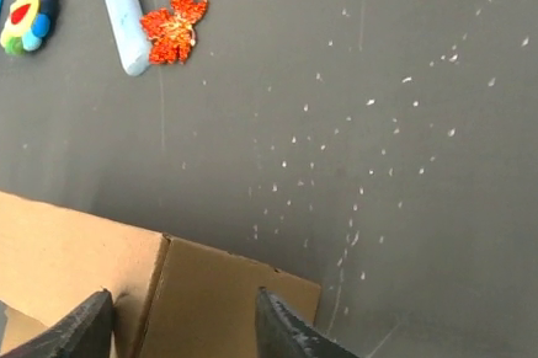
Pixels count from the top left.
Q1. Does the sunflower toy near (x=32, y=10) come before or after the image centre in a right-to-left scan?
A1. after

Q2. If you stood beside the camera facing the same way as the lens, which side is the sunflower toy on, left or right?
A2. left

